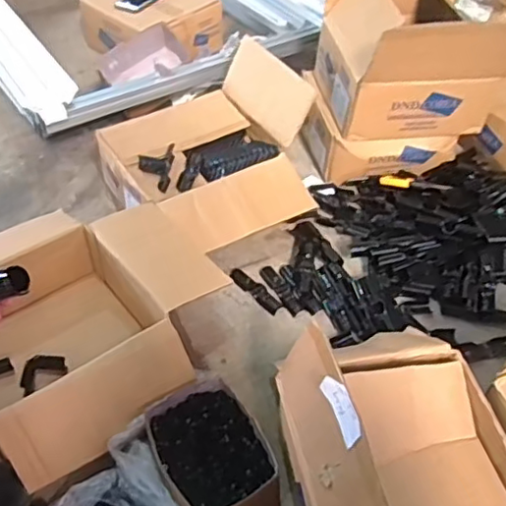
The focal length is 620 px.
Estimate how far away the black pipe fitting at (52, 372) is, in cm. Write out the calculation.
Opposite edges: (19, 383), (64, 357)
Physical size ≈ 8.9 cm
Size in the image = √((64 − 19)² + (383 − 357)²) = 52 px
Depth = focal length × physical size / size in the image = 620 × 8.9 / 52 = 106.1 cm
